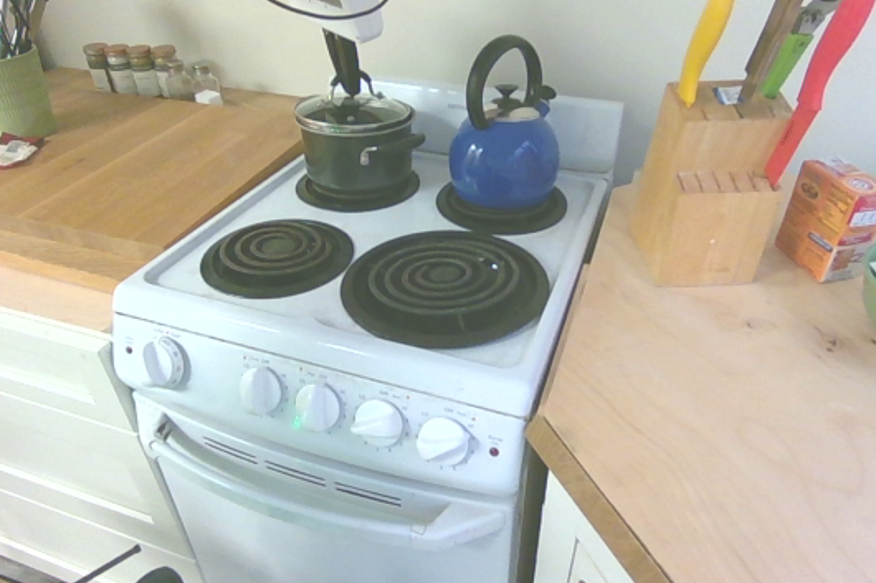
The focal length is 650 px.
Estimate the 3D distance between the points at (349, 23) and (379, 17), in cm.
3.7
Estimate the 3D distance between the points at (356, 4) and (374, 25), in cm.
3.3
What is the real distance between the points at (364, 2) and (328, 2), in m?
0.069
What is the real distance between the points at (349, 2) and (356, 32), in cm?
3.5
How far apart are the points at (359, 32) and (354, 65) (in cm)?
11.0
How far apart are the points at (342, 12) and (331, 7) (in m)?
0.030
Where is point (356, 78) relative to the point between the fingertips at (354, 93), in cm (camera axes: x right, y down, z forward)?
0.5, -1.5, -2.1
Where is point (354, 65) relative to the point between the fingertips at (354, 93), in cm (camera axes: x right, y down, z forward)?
0.5, -2.9, -3.5
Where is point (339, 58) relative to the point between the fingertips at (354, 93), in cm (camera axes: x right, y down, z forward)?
-1.4, -3.5, -4.3
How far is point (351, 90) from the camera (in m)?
0.904
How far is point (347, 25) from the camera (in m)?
0.791
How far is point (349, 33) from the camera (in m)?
0.798
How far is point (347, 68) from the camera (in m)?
0.881
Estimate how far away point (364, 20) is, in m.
0.773
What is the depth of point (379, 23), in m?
0.785
